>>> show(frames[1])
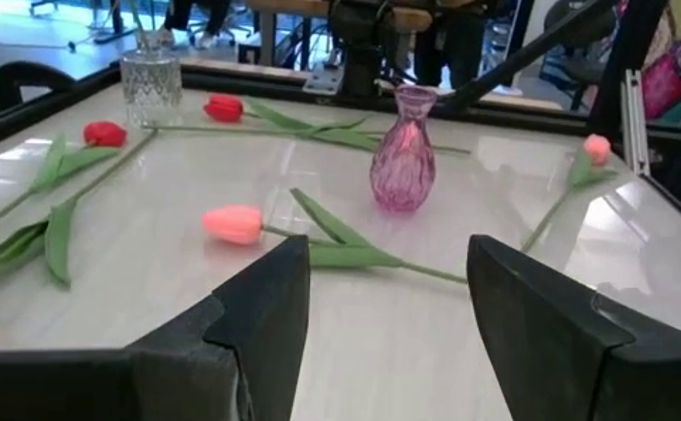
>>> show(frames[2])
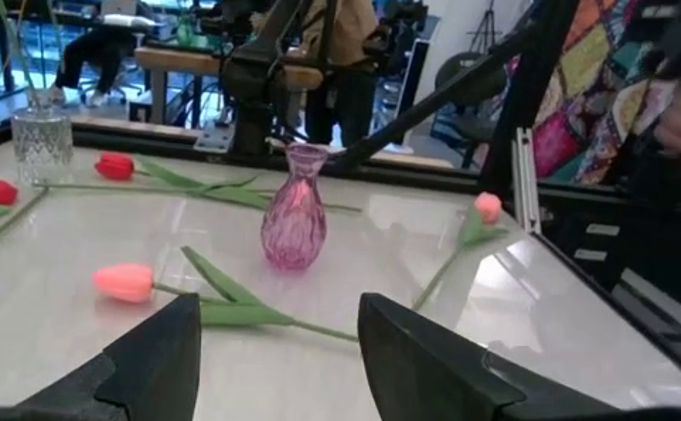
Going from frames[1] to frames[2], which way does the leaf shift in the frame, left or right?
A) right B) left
B

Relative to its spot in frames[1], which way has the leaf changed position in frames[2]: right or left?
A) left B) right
A

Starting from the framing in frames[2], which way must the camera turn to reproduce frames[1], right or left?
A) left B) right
A

